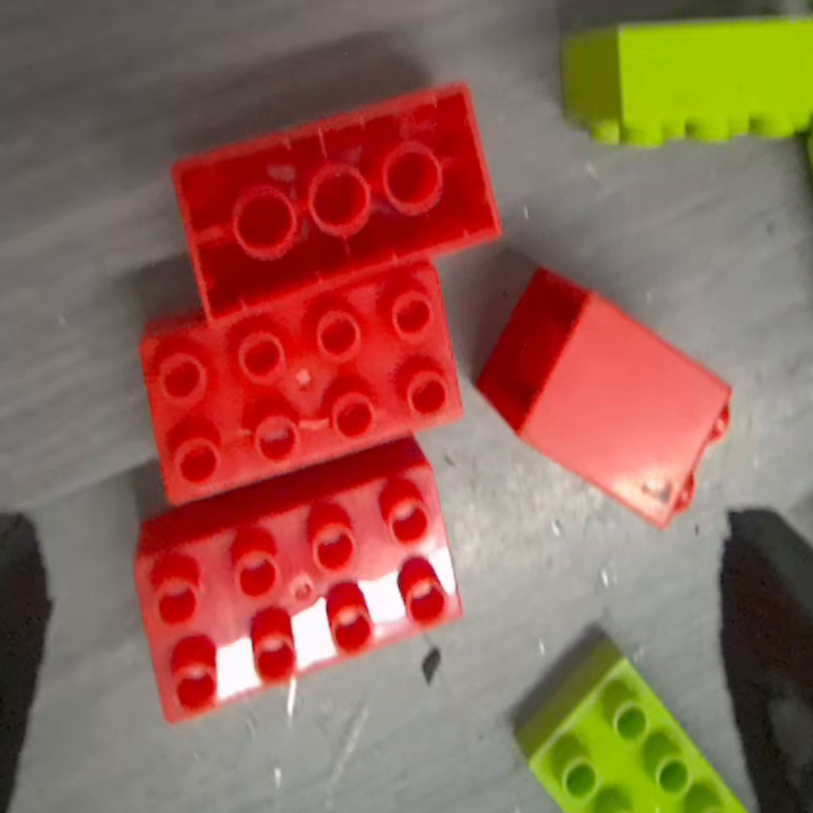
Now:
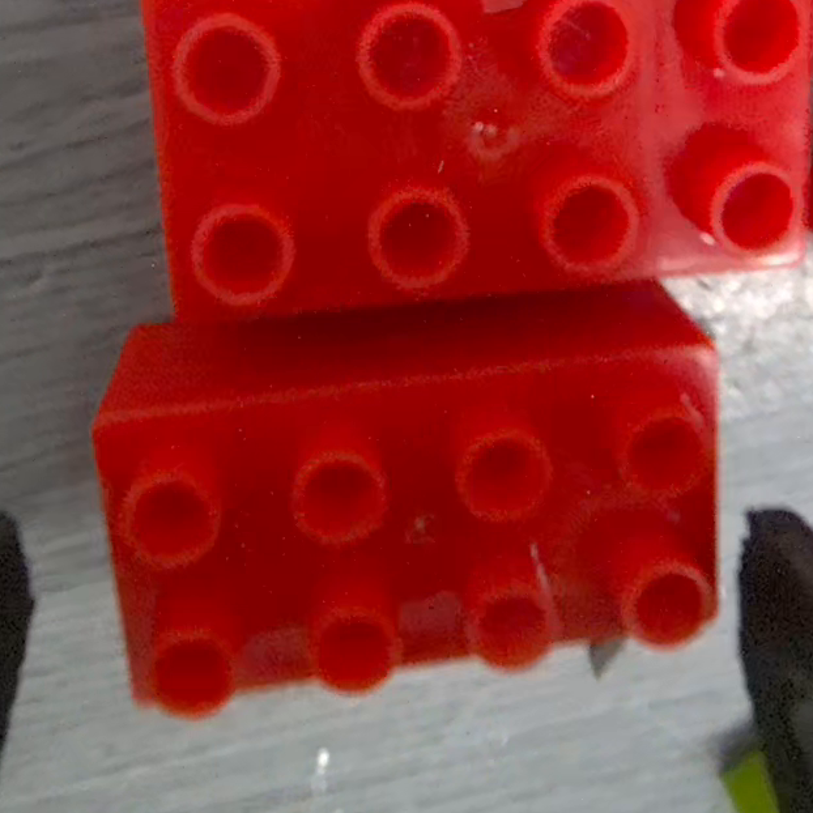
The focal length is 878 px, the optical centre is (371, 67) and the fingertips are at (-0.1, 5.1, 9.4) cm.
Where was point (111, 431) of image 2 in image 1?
[141, 567]
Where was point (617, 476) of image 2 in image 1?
[393, 540]
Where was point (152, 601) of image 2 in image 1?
[170, 655]
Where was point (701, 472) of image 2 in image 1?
[431, 529]
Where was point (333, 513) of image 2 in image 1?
[256, 585]
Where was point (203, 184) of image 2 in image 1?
[176, 434]
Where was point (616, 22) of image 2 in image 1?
[349, 324]
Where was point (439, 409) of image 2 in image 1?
[300, 522]
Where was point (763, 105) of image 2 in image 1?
[427, 345]
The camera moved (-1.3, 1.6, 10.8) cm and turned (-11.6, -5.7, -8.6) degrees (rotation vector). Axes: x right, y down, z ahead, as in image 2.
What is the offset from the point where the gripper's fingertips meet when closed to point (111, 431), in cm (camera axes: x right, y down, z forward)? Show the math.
Same point in image 1: (141, 567)
Lens distortion: small, but non-square pixels can throw off triangulation
Estimated depth ≈ 8.6 cm
Right of the camera ≈ -2.6 cm
Down from the camera ≈ 3.4 cm
Offset = (right, down, depth) - fingertips = (-2.6, 3.4, 8.6) - (-0.1, 5.1, 9.4) = (-2.5, -1.7, -0.8) cm
Between the fingers? no
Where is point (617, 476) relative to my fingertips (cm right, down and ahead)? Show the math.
Same point in image 1: (393, 540)
Lens distortion: small
Corrected for the turn = (393, 540) rotated by (11.6, 5.7, 8.6) degrees = (422, 337)
Disparity in x = 422 - 617 = -195 px
Pixels from centre = 422 - 371 = 51 px
Depth = (focal length * move right - pixels from centre * move ahead) / disparity = (878 * (-1.3) - 51 * 10.8) / (-195) = (-1141.4 - 550.8) / (-195) = -1692.2 / (-195) = 8.7 cm
Right of the camera ≈ 2.4 cm
Down from the camera ≈ 3.8 cm
Offset = (right, down, depth) - fingertips = (2.4, 3.8, 8.7) - (-0.1, 5.1, 9.4) = (2.5, -1.3, -0.7) cm
Between the fingers? maybe
